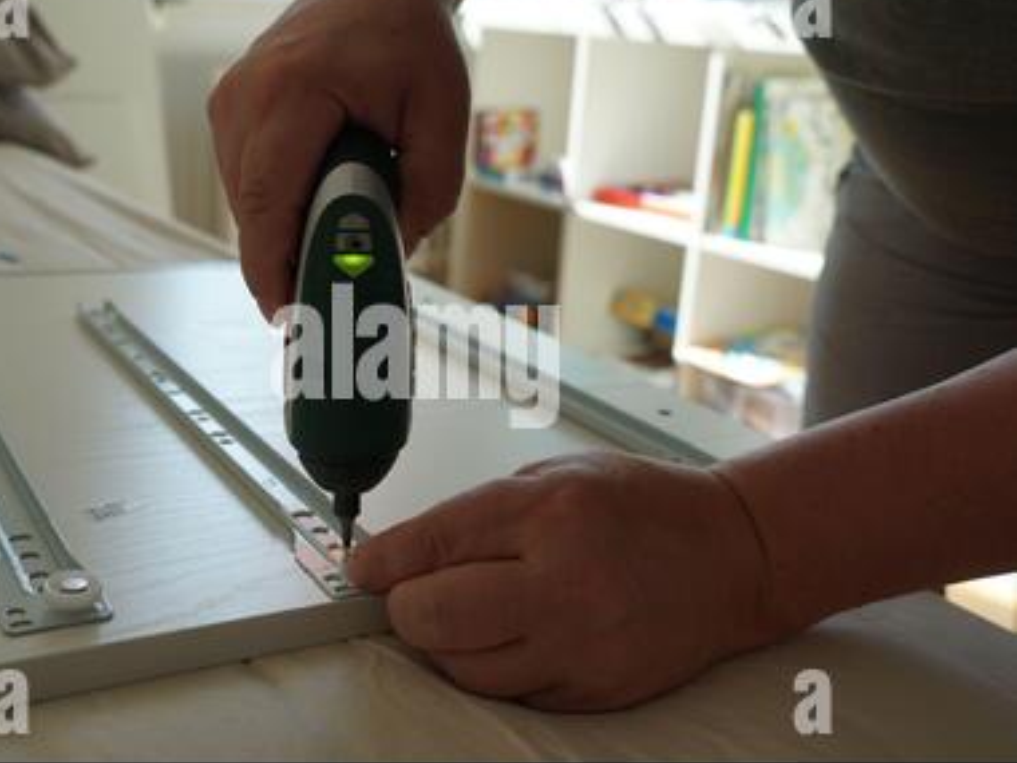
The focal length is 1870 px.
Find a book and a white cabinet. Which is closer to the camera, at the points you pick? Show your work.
Book: pixel (798, 164), depth ≈ 284.2 cm
White cabinet: pixel (616, 148), depth ≈ 322.4 cm
Comparison: 284.2 < 322.4
Closer: book
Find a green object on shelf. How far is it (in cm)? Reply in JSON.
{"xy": [756, 164], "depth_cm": 288.7}
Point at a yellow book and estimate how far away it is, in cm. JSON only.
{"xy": [740, 170], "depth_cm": 290.9}
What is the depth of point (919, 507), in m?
1.452
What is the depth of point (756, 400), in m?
2.951
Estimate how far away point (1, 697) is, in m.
1.426
